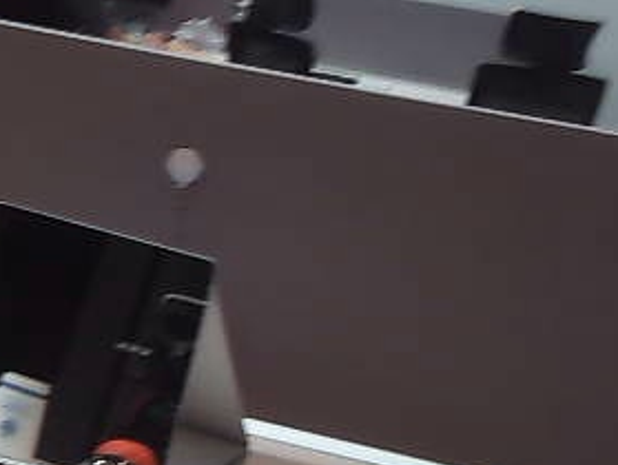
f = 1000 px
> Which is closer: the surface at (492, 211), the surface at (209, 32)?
The surface at (492, 211)
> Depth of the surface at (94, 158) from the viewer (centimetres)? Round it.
92 cm
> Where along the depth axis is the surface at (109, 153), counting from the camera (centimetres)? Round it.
92 cm
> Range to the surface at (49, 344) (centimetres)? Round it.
78 cm
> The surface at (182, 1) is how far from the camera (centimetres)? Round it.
454 cm
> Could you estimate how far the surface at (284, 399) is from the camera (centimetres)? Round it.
96 cm
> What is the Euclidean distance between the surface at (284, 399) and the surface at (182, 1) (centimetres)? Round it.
381 cm
